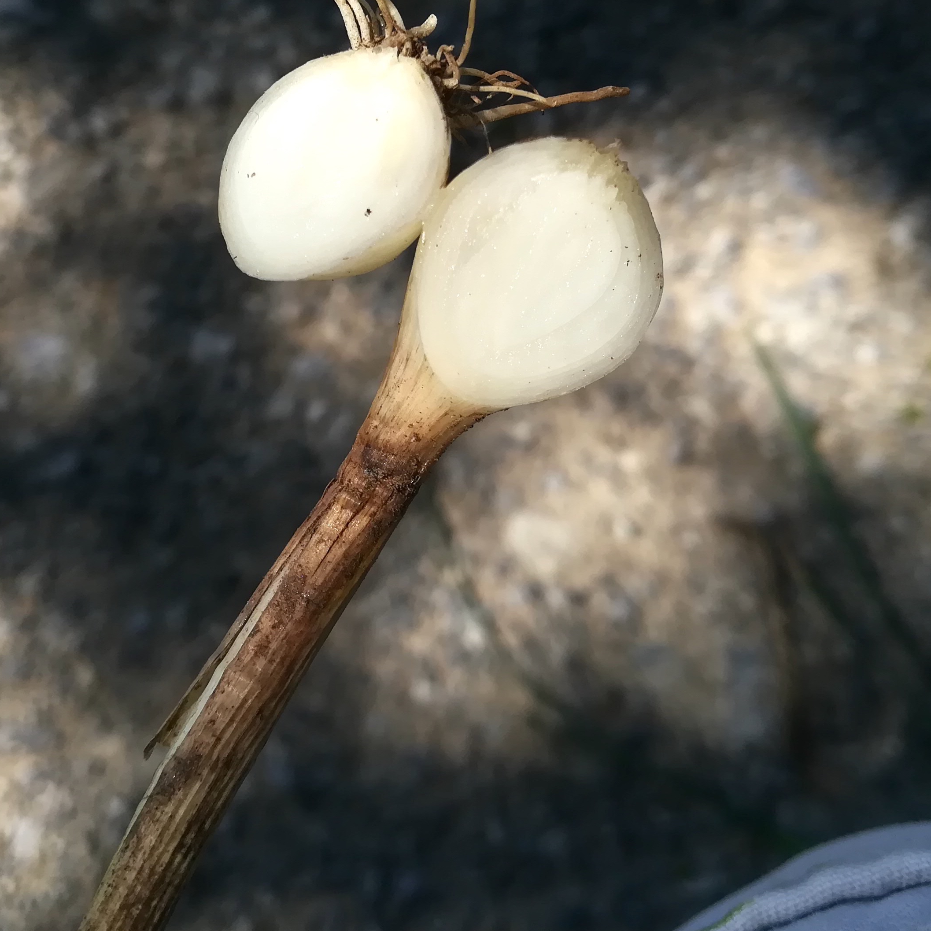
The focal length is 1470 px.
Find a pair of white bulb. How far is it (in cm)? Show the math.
Location: (482, 231)
Edge pixels: (241, 123), (645, 327)
Span in the image = √((645 - 241)² + (327 - 123)²) = 453 px
Actual span ≈ 3.1 cm
Depth = focal length × actual span / span in the image = 1470 × 3.1 / 453 = 10.1 cm
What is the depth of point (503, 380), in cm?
10.0
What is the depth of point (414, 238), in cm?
10.5
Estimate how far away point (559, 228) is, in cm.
10.0
